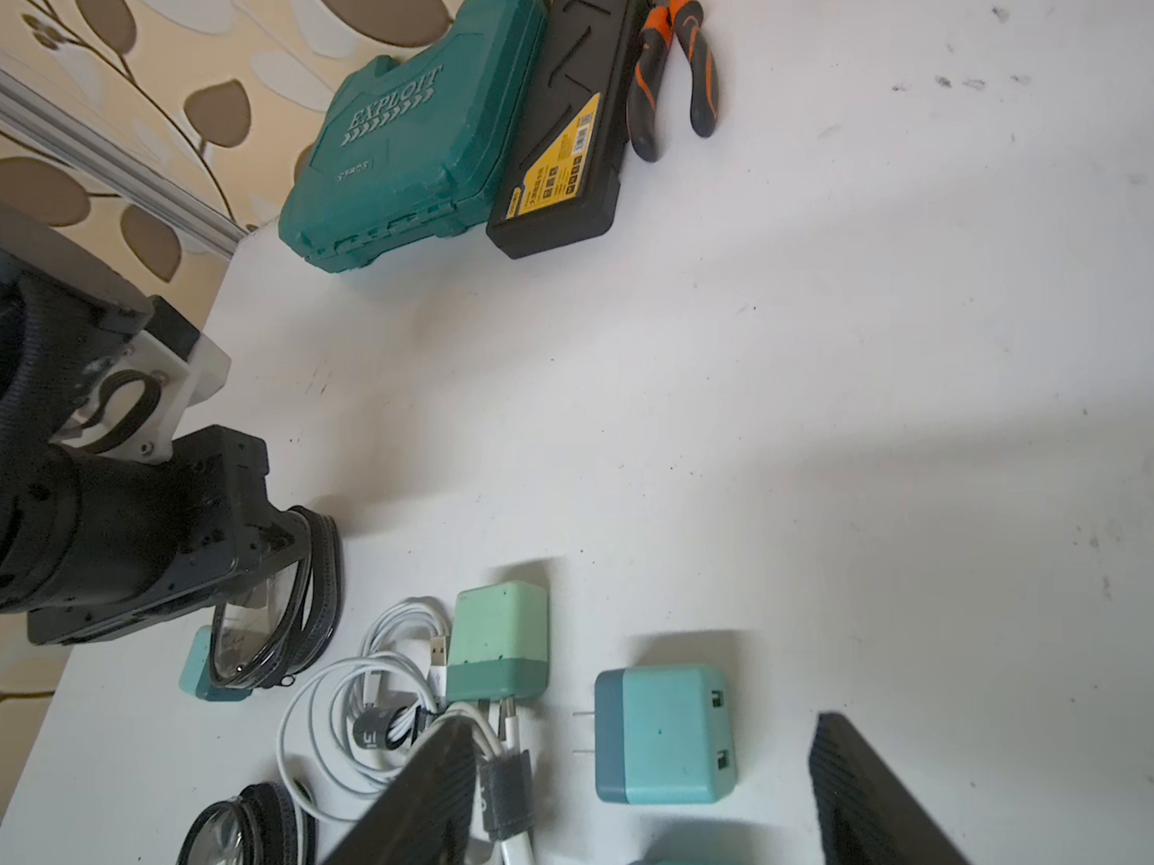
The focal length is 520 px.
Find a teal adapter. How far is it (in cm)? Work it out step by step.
Position in the image: (662, 708)
Edges: (595, 737), (732, 733)
Size in pixels = √((732 - 595)² + (737 - 733)²) = 137 px
Physical size ≈ 5.0 cm
Depth = focal length · physical size / size in pixels = 520 · 5.0 / 137 = 19.0 cm
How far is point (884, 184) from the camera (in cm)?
24.4
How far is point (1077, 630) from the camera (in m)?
0.158
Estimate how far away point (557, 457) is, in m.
0.284
